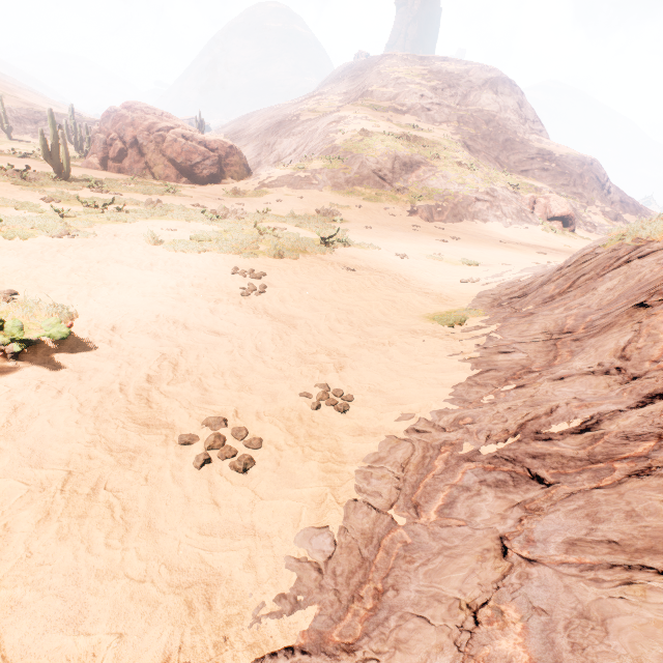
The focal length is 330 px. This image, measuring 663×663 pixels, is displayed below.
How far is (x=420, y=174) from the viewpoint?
91.0 ft

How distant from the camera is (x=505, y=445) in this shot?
2.38 metres

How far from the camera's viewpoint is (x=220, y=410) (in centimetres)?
342

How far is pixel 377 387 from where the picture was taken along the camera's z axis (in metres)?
3.76

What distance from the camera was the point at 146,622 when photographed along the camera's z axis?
1.68 meters

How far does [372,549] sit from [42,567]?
6.35ft

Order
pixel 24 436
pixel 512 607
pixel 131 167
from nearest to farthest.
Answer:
pixel 512 607 < pixel 24 436 < pixel 131 167

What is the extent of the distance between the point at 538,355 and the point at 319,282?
5.06m

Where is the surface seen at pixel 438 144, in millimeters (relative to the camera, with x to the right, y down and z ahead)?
(11310, -19725, 34969)

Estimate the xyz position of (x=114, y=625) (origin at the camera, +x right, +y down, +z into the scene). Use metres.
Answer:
(-1.09, 1.48, 1.67)

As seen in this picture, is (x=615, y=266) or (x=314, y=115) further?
(x=314, y=115)

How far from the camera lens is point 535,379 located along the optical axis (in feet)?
10.4

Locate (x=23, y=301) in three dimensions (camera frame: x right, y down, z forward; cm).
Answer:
(-442, -42, 476)

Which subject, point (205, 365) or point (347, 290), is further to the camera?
point (347, 290)

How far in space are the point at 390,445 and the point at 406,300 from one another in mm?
5077

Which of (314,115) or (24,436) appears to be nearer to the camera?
(24,436)

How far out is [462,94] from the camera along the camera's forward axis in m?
53.2

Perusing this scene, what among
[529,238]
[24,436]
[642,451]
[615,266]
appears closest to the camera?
[642,451]

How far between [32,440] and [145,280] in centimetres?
422

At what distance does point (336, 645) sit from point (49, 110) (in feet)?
69.4

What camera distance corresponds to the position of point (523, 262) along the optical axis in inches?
567

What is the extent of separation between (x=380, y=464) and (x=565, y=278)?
5.09 meters

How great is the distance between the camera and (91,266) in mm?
6562
